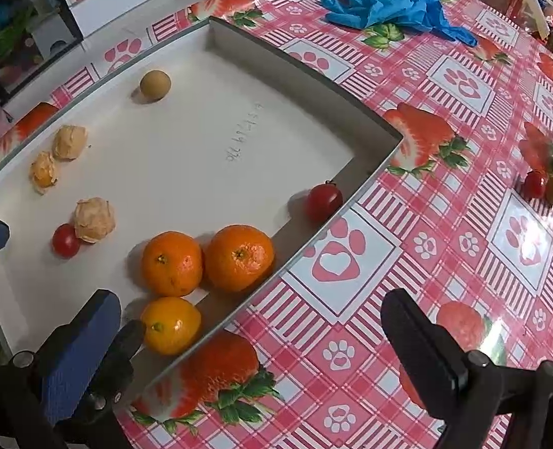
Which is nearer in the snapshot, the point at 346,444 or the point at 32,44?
the point at 346,444

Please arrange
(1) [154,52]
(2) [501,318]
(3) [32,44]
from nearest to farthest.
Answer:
(2) [501,318]
(1) [154,52]
(3) [32,44]

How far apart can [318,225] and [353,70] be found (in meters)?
0.166

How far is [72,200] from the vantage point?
0.661ft

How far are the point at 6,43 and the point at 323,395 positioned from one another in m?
1.557

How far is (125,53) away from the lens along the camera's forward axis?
23.1cm

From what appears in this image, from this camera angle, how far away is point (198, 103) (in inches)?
9.34

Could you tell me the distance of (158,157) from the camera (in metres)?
0.217

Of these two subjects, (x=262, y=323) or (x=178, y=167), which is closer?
(x=262, y=323)

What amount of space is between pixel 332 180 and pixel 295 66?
9.5 cm

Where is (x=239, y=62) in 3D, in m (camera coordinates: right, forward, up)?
(-0.032, 0.255, 0.148)

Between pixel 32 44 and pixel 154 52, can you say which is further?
pixel 32 44

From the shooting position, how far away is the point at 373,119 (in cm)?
20.1

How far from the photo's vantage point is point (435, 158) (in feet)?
0.748

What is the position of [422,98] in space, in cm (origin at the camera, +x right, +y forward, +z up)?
(14.1, 25.3, 11.5)

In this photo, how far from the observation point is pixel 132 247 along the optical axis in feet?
0.625

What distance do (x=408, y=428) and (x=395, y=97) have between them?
264 millimetres

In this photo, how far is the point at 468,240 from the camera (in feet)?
0.661

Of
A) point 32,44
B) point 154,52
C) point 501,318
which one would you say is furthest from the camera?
point 32,44

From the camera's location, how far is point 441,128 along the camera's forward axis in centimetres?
24.0

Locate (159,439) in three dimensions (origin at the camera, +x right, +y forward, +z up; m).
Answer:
(-0.067, 0.148, -0.135)

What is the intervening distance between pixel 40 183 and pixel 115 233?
0.274 feet

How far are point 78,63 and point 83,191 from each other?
51.01 inches
